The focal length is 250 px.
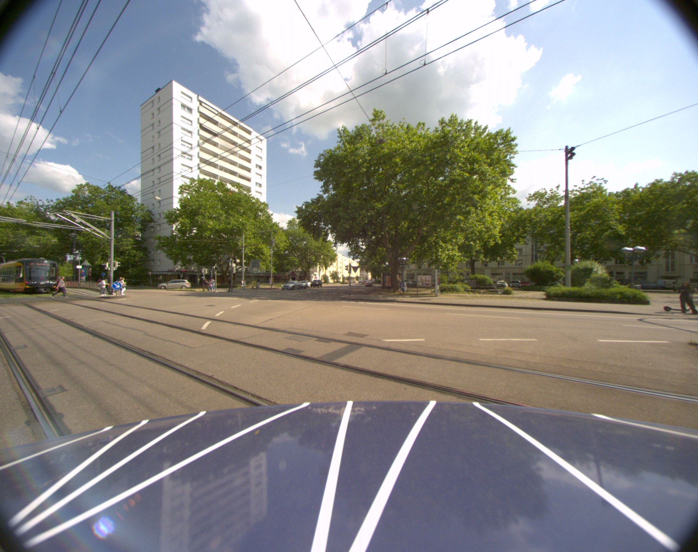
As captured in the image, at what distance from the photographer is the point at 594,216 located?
35742 millimetres

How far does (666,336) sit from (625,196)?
1749 inches

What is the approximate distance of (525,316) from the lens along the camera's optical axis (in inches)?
505

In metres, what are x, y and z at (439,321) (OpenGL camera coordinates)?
(3.89, -1.84, -10.64)

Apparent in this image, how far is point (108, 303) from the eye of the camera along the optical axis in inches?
643

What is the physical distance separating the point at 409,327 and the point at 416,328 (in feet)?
0.83

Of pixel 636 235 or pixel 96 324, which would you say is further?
pixel 636 235

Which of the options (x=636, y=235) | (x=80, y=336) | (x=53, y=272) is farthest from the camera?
(x=636, y=235)

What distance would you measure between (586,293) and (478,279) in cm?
1989

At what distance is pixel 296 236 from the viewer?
67.6m

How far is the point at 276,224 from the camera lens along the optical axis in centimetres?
4884

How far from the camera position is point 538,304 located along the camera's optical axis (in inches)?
667

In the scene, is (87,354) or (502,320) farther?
(502,320)

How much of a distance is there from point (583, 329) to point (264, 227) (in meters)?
48.6

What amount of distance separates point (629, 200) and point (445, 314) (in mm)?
45539

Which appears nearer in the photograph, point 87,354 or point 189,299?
point 87,354

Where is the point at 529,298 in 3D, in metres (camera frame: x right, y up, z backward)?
(15.54, -1.71, -21.22)

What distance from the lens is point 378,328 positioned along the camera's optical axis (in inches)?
339

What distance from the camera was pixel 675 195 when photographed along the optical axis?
32329 mm

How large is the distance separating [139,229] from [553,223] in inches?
3278

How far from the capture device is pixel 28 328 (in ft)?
27.2

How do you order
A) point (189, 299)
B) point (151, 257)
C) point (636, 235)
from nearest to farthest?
point (189, 299) < point (636, 235) < point (151, 257)

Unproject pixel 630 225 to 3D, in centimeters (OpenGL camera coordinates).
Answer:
(4347, 827, -3810)
